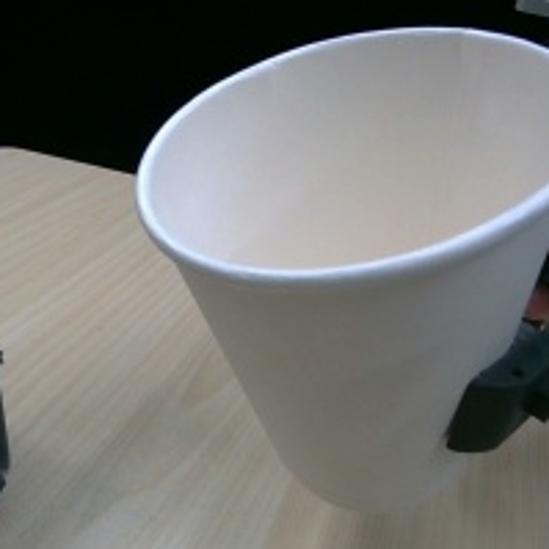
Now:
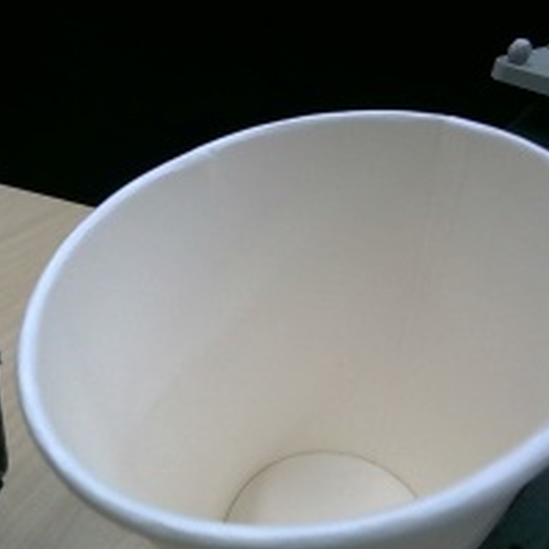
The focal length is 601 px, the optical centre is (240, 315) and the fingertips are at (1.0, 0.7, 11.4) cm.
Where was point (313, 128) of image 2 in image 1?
[360, 44]
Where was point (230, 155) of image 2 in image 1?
[292, 67]
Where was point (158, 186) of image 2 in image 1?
[232, 92]
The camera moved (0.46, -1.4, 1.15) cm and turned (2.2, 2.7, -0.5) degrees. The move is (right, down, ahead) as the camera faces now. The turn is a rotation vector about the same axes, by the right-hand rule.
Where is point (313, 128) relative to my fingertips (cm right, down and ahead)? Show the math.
Same point in image 1: (360, 44)
Lens distortion: small
With the camera's turn undone = (360, 44) rotated by (-2.2, -2.7, 0.5) degrees = (331, 74)
Shift in y = 74 − 128 = -54 px
Pixels from centre = 74 − 315 = -241 px
Depth = (focal length × move down − pixels from centre × move ahead) / shift = (601 × (-1.4) − (-241) × 1.15) / (-54) = (-841.4 − (-277.15)) / (-54) = -564.25 / (-54) = 10.4 cm
Right of the camera = (x − centre x) × depth / focal length = (313 − 240) × 10.4 / 601 = 1.3 cm
Down from the camera = (y − centre y) × depth / focal length = (128 − 315) × 10.4 / 601 = -3.2 cm
From the fingertips = (right, down, depth) − fingertips = (1.3, -3.2, 10.4) − (1.0, 0.7, 11.4) = (0.3, -3.9, -1.0) cm
If I closed now, would that point be between the fingertips? no
